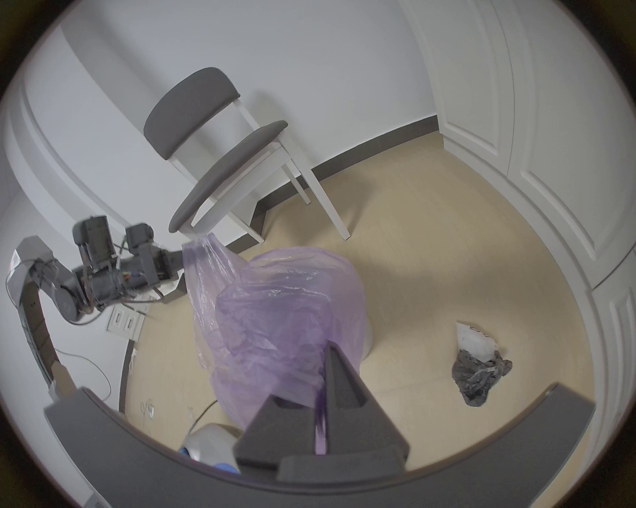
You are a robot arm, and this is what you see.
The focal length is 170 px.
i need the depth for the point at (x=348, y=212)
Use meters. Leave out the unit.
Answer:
0.701
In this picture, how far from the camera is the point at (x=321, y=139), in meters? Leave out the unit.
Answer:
0.780
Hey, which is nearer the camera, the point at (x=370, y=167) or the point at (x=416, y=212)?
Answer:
point at (x=416, y=212)
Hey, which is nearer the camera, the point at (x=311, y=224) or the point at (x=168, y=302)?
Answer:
point at (x=311, y=224)
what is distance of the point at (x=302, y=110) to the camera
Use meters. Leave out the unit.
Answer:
0.660
